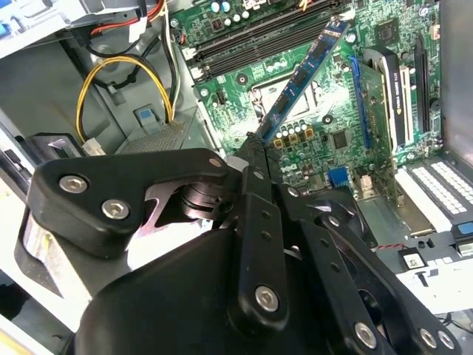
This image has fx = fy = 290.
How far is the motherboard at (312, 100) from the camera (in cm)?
30.8
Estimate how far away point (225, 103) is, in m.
0.323
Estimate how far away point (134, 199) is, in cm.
8.0
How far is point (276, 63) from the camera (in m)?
0.290
